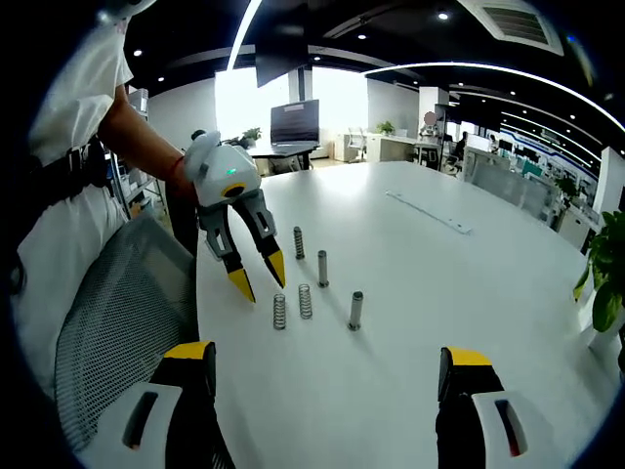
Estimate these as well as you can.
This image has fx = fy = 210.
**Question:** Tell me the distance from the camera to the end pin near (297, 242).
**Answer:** 13.7 inches.

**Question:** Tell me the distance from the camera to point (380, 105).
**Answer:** 168.6 inches.

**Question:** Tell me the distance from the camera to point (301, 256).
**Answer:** 14.3 inches.

